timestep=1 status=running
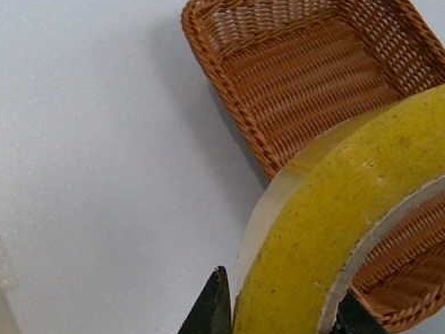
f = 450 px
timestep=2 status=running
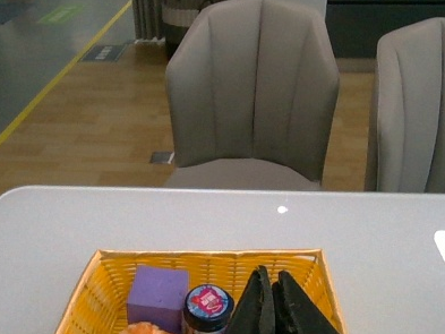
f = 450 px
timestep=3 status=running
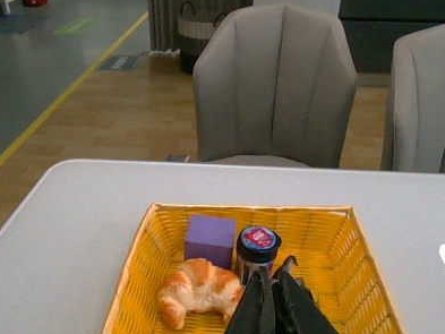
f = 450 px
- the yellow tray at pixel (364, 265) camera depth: 51.1 cm.
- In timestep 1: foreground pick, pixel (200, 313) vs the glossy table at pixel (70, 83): Pixel (200, 313).
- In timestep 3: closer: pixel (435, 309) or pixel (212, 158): Pixel (435, 309).
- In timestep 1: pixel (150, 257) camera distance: 38.0 cm.
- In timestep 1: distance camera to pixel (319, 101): 46.9 cm.
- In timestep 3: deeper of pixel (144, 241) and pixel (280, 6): Pixel (280, 6).
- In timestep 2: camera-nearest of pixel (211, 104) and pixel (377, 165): Pixel (377, 165).
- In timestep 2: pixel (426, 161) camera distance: 104.5 cm.
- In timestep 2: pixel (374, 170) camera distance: 101.7 cm.
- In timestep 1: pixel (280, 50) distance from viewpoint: 49.0 cm.
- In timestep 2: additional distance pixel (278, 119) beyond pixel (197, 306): 78.0 cm.
